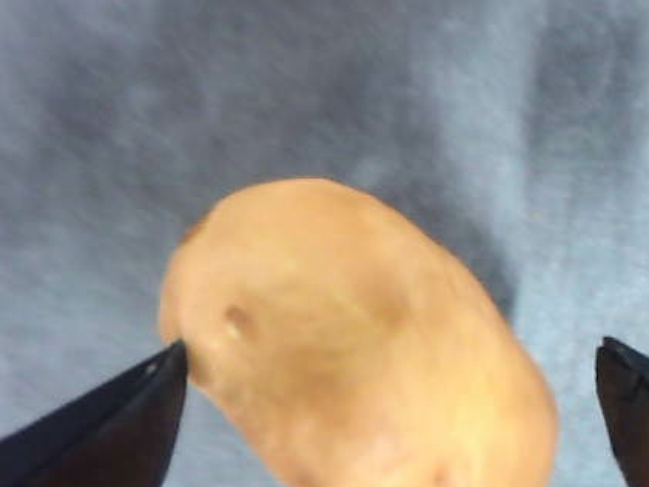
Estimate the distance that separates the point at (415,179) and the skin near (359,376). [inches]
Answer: 2.7
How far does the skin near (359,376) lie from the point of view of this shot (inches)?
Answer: 5.0
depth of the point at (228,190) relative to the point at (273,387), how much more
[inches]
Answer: 1.7
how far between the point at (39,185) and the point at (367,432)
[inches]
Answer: 3.7
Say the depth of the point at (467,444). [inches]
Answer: 5.3
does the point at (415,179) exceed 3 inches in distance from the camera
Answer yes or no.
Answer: yes
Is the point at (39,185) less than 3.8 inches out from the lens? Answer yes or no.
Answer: no
